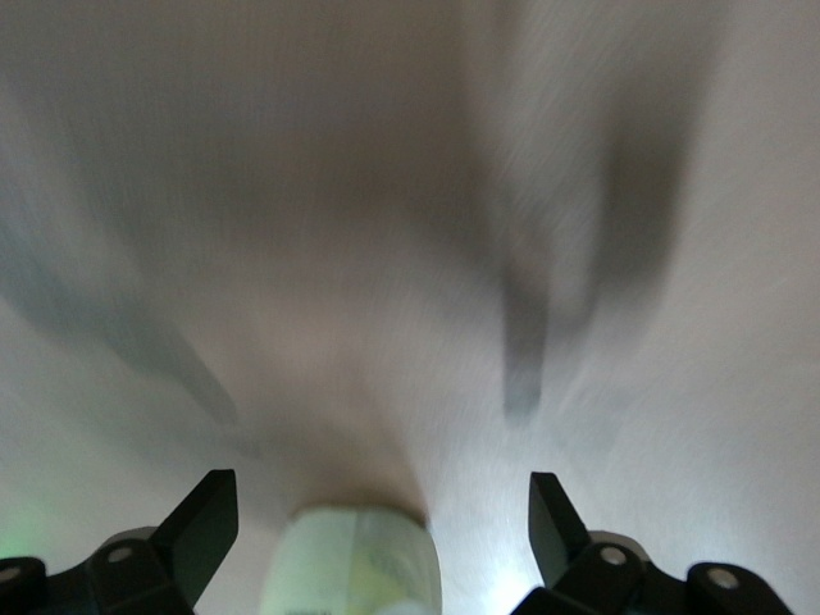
From fingertips to the can @ (361, 564), what's the distance? Give it in cm. Answer: 4.2 cm
